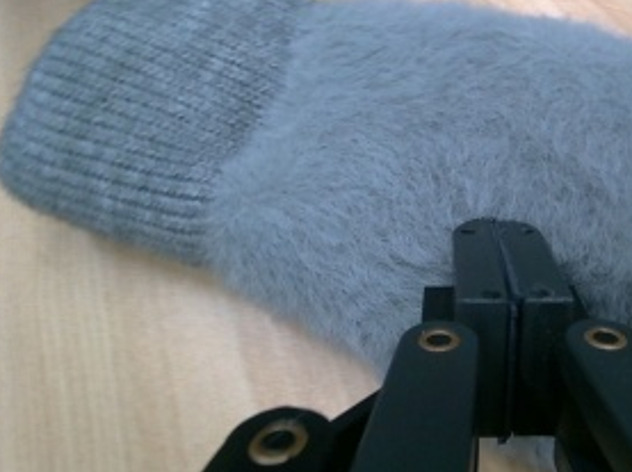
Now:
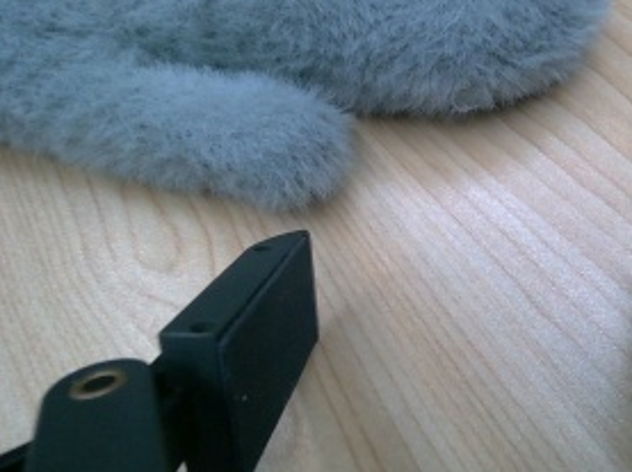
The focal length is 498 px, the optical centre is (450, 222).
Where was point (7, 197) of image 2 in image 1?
[291, 376]
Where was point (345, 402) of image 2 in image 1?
out of view
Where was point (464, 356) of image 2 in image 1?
out of view
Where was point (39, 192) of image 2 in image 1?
[320, 378]
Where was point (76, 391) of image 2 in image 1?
on the gripper
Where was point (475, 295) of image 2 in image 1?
out of view
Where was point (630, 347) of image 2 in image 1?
out of view
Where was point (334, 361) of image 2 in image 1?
out of view
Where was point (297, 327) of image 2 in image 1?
on the gripper
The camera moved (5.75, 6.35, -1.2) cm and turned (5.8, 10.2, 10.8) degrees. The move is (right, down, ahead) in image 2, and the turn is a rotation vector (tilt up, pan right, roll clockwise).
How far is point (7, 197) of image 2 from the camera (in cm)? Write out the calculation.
In image 1: (291, 376)
Lens distortion: small
Corrected for the turn = (291, 376) rotated by (-5.8, -10.2, -10.8) degrees = (219, 487)
Parallax in y = 487 - 197 = 290 px
Pixels from centre = 487 - 222 = 265 px
Depth = (focal length * move down - pixels from centre * move ahead) / parallax = (498 * 6.35 - 265 * (-1.2)) / 290 = (3162.3 - (-318)) / 290 = 3480.3 / 290 = 12.0 cm
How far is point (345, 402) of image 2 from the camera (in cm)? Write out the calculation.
In image 1: out of view, so can't triangulate
Depth by eye: about 9.7 cm
